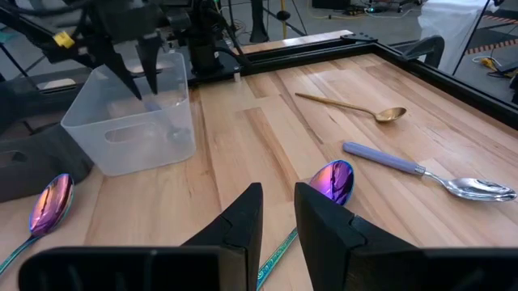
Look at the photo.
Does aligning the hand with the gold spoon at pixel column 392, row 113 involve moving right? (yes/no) Yes
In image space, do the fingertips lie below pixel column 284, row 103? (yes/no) Yes
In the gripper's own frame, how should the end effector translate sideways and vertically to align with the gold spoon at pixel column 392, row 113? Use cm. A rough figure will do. Right: 19 cm / down: 3 cm
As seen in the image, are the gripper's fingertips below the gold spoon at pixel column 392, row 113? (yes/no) Yes
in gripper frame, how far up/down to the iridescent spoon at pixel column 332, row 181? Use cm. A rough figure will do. Down: 7 cm
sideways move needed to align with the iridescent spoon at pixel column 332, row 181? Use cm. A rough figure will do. Right: 6 cm
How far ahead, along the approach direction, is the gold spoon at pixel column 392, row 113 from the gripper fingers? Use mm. 277 mm
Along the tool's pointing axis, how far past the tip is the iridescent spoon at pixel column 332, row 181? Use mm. 135 mm
